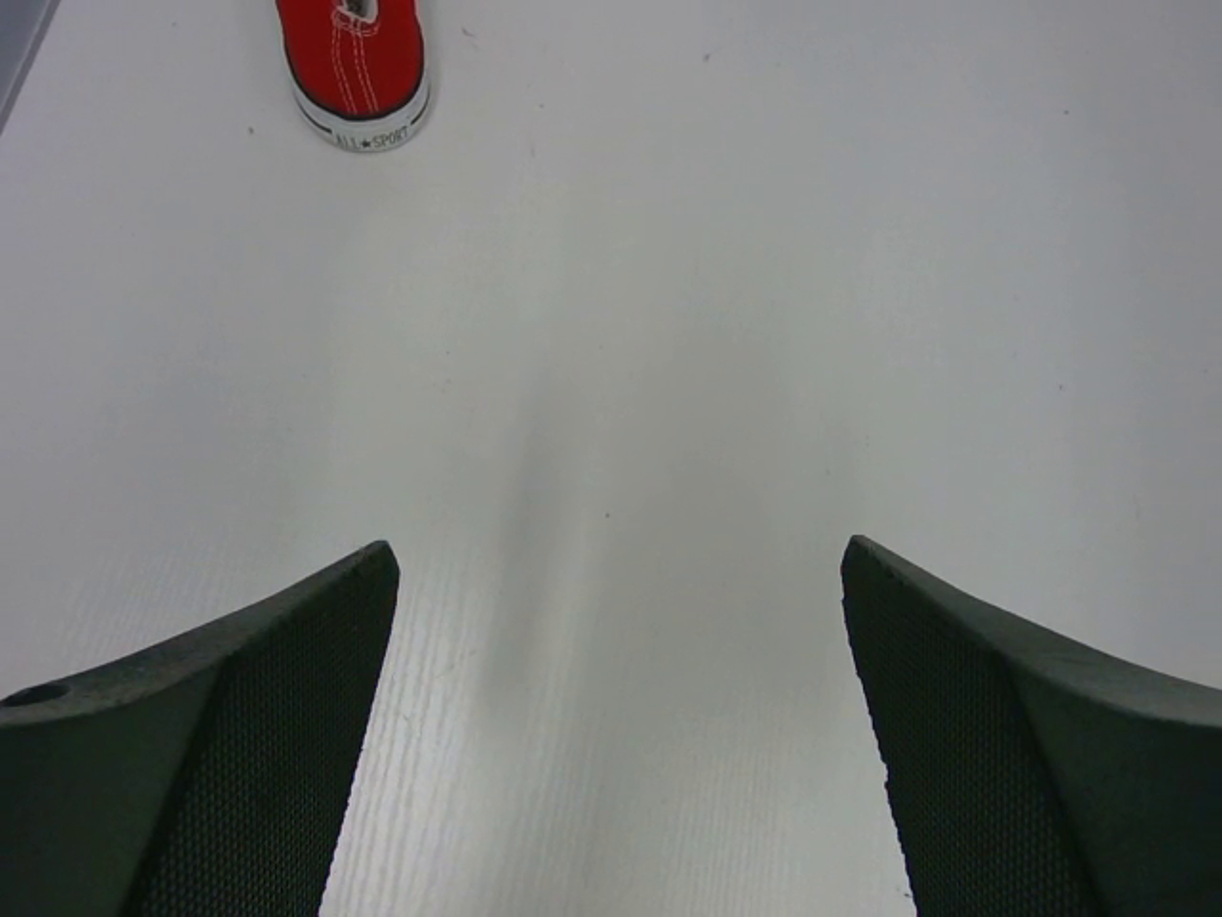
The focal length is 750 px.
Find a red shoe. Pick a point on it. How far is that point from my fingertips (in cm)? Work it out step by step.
Where the fingertips would meet: pixel (613, 555), depth ≈ 14.9 cm
Red shoe: pixel (354, 52), depth ≈ 32.1 cm
Ahead = object depth − fingertip depth = 32.1 − 14.9 = 17.2 cm
Right of the fingertips ≈ -11.4 cm
Down from the fingertips ≈ -19.6 cm
Straight-line distance = √(ahead² + right² + down²) = √(17.2² + (-11.4)² + (-19.6)²) = 28.5 cm
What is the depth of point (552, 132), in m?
0.383
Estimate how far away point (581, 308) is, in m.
0.362
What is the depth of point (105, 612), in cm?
30.5
